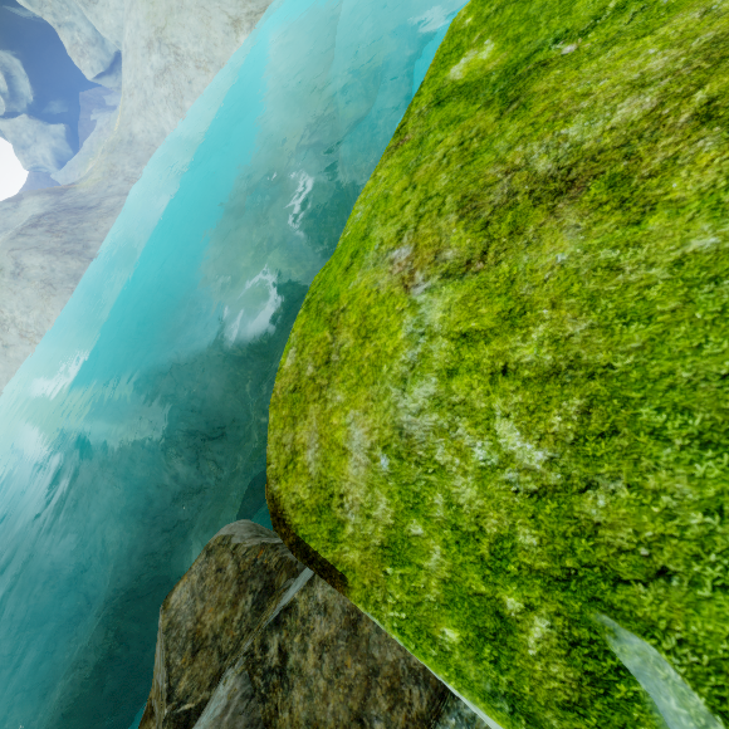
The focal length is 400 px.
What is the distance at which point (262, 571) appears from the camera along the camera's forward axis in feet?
13.8

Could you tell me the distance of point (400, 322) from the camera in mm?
1314

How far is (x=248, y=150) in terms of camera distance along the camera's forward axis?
27310 mm

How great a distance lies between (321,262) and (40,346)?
19.9 meters

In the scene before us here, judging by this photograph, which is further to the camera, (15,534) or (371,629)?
(15,534)

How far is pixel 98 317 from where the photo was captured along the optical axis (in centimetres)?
2550

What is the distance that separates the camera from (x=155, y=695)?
4.95 metres

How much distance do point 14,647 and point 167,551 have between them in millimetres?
9961

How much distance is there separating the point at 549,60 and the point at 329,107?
28189 mm

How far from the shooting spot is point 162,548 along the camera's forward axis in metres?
20.9

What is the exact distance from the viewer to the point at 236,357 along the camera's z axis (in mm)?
22710

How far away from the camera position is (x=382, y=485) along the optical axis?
1.33 m

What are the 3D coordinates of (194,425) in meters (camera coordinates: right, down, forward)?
(-9.40, 3.33, 22.43)

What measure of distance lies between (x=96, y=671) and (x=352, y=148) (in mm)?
24644

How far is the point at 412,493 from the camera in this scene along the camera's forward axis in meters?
1.26

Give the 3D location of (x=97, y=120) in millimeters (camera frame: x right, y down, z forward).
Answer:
(-34739, -31894, 51665)

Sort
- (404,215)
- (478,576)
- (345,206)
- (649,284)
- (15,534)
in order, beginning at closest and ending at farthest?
(649,284)
(478,576)
(404,215)
(345,206)
(15,534)

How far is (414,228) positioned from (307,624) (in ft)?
9.52

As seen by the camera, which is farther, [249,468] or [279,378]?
[249,468]

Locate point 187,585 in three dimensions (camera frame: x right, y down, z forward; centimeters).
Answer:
(-211, 263, 493)

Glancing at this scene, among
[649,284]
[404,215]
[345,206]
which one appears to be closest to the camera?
[649,284]

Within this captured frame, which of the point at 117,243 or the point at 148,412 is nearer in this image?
the point at 148,412

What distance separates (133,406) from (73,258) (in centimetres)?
1377
